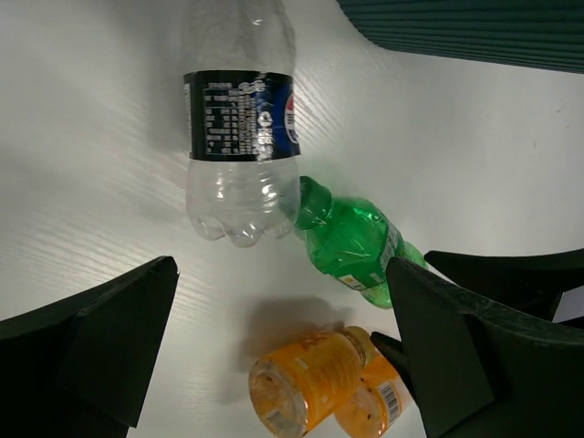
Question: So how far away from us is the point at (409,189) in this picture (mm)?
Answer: around 332 millimeters

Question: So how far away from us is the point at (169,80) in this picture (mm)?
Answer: around 191 millimeters

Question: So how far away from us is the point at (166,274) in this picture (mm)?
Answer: around 142 millimeters

